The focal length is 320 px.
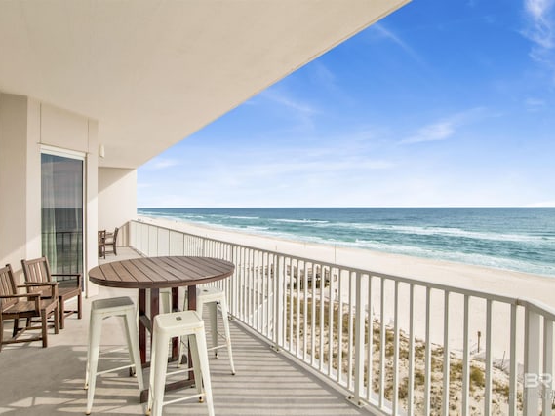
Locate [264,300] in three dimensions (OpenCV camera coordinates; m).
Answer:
(-0.13, 0.93, 3.24)

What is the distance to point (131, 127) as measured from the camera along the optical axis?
539cm

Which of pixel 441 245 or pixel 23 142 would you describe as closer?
pixel 23 142

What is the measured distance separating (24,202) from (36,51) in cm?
187

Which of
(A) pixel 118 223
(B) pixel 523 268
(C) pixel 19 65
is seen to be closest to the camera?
(C) pixel 19 65

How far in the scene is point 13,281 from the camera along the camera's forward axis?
315 centimetres

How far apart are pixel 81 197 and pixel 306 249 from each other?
14.8 m

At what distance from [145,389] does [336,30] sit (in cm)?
290

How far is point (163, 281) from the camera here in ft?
6.60

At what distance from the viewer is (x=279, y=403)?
6.88ft

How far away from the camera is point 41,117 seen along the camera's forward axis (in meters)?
3.96

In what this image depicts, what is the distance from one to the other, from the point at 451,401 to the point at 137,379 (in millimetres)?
3281

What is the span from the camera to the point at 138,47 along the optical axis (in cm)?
265

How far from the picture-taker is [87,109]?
4.30 m

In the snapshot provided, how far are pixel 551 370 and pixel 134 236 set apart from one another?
10234 millimetres

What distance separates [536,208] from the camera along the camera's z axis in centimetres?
4140

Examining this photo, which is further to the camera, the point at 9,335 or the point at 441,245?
the point at 441,245

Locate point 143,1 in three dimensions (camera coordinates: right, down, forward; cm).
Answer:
(-85, -131, 204)

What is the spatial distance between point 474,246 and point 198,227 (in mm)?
22239

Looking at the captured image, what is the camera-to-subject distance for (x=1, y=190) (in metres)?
3.59

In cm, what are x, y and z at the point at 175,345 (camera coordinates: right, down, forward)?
(-84, 113, 265)

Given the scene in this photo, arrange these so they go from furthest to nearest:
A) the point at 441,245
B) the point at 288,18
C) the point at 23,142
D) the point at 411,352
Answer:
the point at 441,245, the point at 23,142, the point at 288,18, the point at 411,352

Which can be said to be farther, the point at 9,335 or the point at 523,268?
the point at 523,268
